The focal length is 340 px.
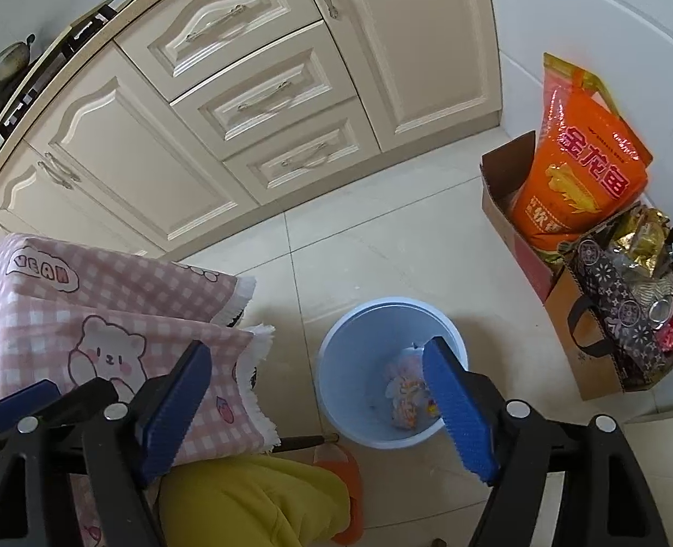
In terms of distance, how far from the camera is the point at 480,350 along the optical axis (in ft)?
2.318

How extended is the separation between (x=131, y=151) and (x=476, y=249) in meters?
0.931

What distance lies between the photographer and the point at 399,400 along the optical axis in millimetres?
679

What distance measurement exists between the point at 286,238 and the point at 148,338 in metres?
0.787

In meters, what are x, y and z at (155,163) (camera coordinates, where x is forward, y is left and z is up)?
(0.773, 0.483, 0.292)

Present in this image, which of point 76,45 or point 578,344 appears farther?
point 76,45

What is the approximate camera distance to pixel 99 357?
21.4 cm

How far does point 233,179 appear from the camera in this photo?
35.35 inches

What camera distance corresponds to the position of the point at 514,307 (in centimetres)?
71.4

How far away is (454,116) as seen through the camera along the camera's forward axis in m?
0.851

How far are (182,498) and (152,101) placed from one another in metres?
0.774

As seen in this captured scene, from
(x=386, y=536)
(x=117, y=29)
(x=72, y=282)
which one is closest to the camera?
(x=72, y=282)

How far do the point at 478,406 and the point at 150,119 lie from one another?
857mm

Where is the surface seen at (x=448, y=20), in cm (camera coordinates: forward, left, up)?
(59.2, -27.4, 58.3)

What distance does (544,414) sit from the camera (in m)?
0.589

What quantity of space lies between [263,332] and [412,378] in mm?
429

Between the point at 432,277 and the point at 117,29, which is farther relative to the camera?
the point at 432,277

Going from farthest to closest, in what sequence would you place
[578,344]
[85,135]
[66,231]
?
[66,231] → [85,135] → [578,344]

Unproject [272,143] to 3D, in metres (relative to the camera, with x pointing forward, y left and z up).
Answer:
(0.825, 0.166, 0.340)

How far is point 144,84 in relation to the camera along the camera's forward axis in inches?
22.77

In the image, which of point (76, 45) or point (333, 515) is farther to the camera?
point (76, 45)

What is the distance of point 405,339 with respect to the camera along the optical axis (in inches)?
26.99

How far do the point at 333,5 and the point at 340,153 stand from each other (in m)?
0.430
